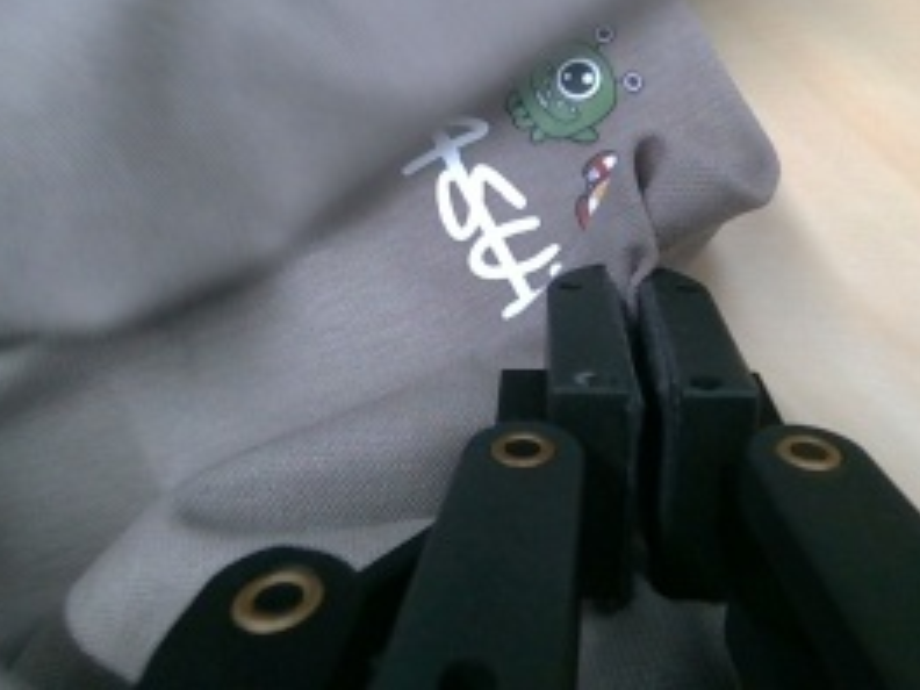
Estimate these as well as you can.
- please estimate depth for the small green one-eyed cartoon monster
Roughly is fine.
- 11 cm.
- depth of the grey cotton garment
Roughly is fine.
- 10 cm.
